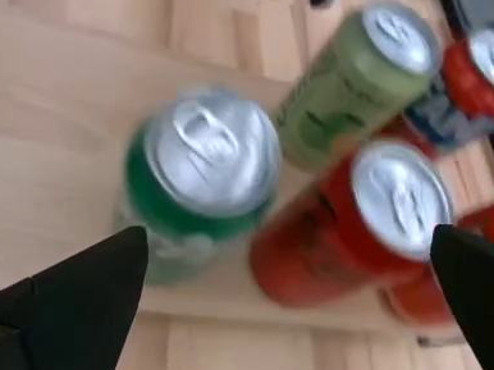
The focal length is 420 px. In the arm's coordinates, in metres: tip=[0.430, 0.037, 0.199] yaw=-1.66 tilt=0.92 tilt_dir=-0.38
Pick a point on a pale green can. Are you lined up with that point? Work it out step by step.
Pale green can: pixel (342, 87)
Spot straight below the gripper: (165, 336)
Offset right in the image: about 0.070 m
Offset up in the image: about 0.127 m
Image right, in the arm's axes = (cos(yaw), sin(yaw)) = (cos(-1.66), sin(-1.66)) = (-0.089, -0.996)
Image up, in the arm's axes = (-sin(yaw), cos(yaw)) = (0.996, -0.089)
Move = offset right * image right + offset up * image up = 0.070 * (-0.089, -0.996) + 0.127 * (0.996, -0.089) = (0.120, -0.081) m
Target = tip + move = (0.430, 0.037) + (0.120, -0.081) = (0.550, -0.044) m
Distance to move = sqrt(0.120^2 + (-0.081)^2) = 0.145 m
Lined up (within 0.02 m)? 0.145 >= 0.02, so no
